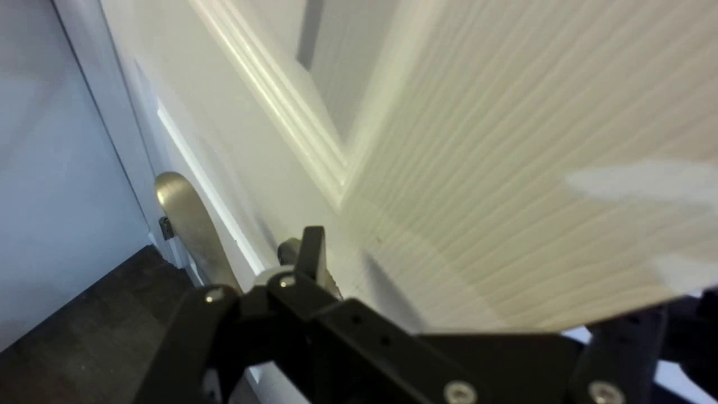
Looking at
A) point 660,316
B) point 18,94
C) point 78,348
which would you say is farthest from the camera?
point 78,348

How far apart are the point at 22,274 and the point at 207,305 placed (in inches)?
38.05

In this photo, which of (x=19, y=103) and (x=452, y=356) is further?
(x=19, y=103)

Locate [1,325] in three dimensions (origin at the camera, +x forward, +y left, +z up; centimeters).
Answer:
(87.8, 76.8, -26.1)

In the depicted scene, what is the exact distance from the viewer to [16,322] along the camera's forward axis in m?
0.917

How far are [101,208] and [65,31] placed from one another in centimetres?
42.6

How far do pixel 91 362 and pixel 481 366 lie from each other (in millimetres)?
1171

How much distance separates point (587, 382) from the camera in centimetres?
7.3

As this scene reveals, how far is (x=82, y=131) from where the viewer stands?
0.683 meters

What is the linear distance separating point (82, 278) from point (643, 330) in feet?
3.862

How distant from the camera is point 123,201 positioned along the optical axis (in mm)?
905

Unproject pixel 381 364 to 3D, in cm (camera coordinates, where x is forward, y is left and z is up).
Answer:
(7.8, -0.4, -3.1)

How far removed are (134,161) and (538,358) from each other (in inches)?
30.92

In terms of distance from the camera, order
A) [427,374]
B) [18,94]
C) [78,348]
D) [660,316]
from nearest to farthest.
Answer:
[427,374]
[660,316]
[18,94]
[78,348]

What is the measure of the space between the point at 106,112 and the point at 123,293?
23.83 inches

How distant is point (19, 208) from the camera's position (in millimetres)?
700

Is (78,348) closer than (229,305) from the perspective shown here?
No

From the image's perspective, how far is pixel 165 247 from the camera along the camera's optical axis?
1.037 metres

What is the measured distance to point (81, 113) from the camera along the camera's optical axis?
0.655 meters

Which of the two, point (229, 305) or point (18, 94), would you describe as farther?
point (18, 94)

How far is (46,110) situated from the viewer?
60.7 centimetres

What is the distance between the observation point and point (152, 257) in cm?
112.6

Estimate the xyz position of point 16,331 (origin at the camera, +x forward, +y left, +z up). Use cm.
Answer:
(93.7, 78.4, -29.2)
